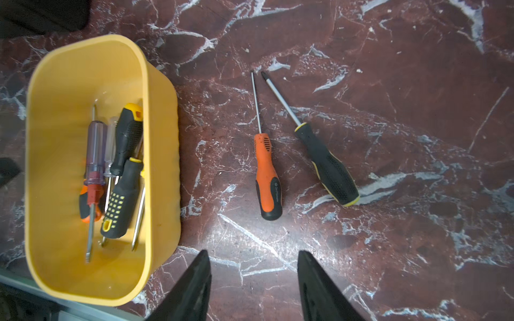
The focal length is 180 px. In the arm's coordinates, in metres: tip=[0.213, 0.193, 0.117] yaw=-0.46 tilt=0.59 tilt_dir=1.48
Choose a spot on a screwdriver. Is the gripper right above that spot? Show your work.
Screwdriver: at (334, 176)
Spot straight below the gripper: (274, 220)
Offset right in the image ≈ 0.056 m
Offset up in the image ≈ 0.041 m
Image right, in the arm's axes = (cos(yaw), sin(yaw)) = (cos(-0.46), sin(-0.46)) = (0.896, -0.444)
Image up, in the arm's axes = (-sin(yaw), cos(yaw)) = (0.444, 0.896)
Move = offset right × image right + offset up × image up = 0.056 × (0.896, -0.444) + 0.041 × (0.444, 0.896) = (0.068, 0.012) m
New position = tip + move = (0.213, 0.193) + (0.068, 0.012) = (0.281, 0.205) m
Length of the move = √(0.068² + 0.012²) = 0.069 m
Lined up (within 0.02 m)? 0.069 ≥ 0.02, so no
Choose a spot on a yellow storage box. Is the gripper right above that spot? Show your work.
Yellow storage box: at (100, 68)
Spot straight below the gripper: (274, 220)
Offset right in the image ≈ -0.211 m
Offset up in the image ≈ 0.162 m
Image right, in the arm's axes = (cos(yaw), sin(yaw)) = (cos(-0.46), sin(-0.46)) = (0.896, -0.444)
Image up, in the arm's axes = (-sin(yaw), cos(yaw)) = (0.444, 0.896)
Move = offset right × image right + offset up × image up = -0.211 × (0.896, -0.444) + 0.162 × (0.444, 0.896) = (-0.117, 0.239) m
New position = tip + move = (0.213, 0.193) + (-0.117, 0.239) = (0.096, 0.432) m
Length of the move = √((-0.117)² + 0.239²) = 0.266 m
Lined up (within 0.02 m)? 0.266 ≥ 0.02, so no
